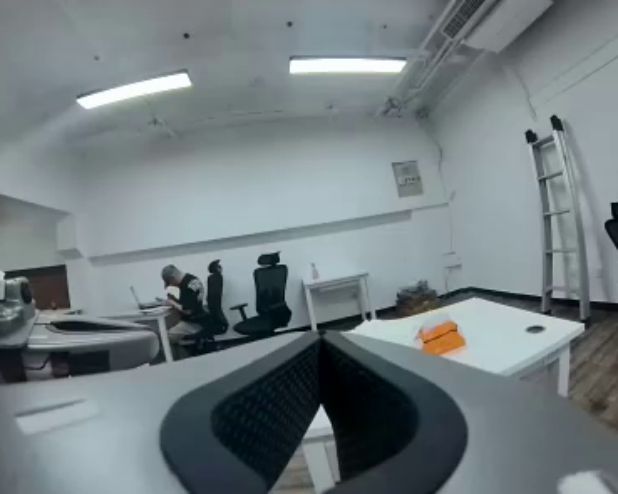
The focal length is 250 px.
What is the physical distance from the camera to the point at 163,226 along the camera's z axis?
2.902 m

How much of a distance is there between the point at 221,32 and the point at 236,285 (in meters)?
2.693

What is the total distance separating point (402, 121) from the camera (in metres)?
3.172

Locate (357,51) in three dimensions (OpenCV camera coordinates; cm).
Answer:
(48.8, -205.5, 214.2)

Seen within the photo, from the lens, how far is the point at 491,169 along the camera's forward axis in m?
2.328

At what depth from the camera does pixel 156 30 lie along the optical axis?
1568mm

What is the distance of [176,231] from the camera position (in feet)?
9.578

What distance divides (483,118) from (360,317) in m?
2.858

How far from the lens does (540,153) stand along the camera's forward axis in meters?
1.686

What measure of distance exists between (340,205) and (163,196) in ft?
7.357

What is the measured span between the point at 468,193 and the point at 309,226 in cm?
208.6

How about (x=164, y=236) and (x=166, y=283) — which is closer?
(x=166, y=283)

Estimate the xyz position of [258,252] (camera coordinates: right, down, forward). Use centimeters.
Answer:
(-61.1, 6.5, 304.9)

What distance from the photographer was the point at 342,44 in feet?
6.723

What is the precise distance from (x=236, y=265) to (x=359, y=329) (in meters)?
2.310

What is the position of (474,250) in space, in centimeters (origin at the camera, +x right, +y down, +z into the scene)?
(211.6, 8.6, 284.5)

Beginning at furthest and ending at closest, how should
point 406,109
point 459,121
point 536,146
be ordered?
point 406,109, point 459,121, point 536,146

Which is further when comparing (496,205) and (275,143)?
(275,143)

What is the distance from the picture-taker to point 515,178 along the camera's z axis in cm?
204.6

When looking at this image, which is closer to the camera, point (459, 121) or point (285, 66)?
point (285, 66)

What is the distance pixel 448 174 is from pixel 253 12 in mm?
3031

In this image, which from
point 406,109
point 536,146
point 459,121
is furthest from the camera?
point 406,109

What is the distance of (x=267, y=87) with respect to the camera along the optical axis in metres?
2.536
